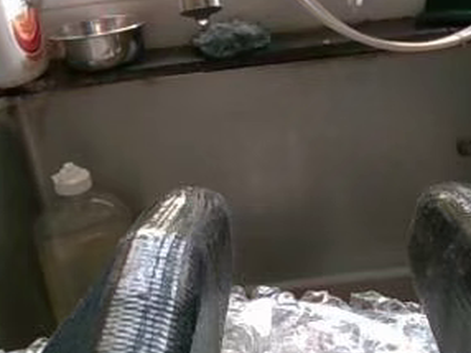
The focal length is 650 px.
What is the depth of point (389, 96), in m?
0.566
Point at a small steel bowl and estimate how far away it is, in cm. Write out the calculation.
Position in the image: (109, 42)
Edges: (60, 52), (140, 36)
Size in the image = sqrt((140 - 60)**2 + (52 - 36)**2) = 82 px
Actual size ~ 6.8 cm
Depth = focal length * actual size / size in the image = 650 * 6.8 / 82 = 53.9 cm
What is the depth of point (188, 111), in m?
0.565
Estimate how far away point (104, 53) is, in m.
0.544
